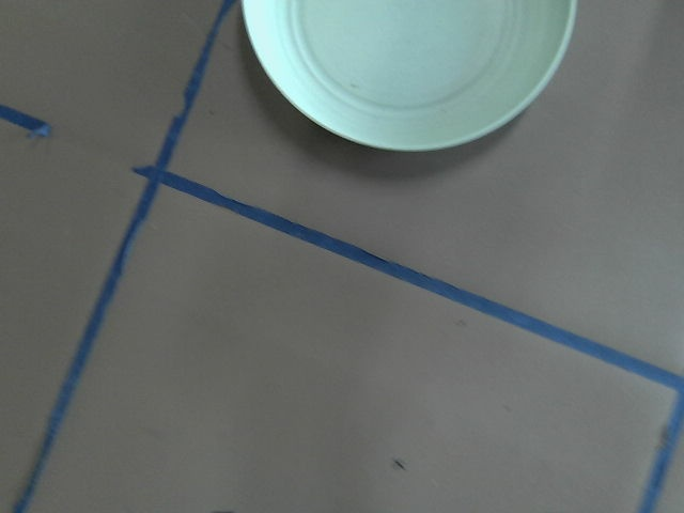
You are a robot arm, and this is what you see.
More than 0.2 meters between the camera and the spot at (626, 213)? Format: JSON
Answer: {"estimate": true}
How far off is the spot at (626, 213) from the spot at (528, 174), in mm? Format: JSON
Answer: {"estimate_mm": 75}
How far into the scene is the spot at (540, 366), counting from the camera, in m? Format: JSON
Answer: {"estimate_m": 0.350}
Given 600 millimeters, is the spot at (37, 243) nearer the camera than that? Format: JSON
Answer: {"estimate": true}
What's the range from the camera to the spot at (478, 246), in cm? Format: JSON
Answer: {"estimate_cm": 35.7}
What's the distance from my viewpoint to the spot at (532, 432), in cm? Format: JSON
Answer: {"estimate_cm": 34.8}
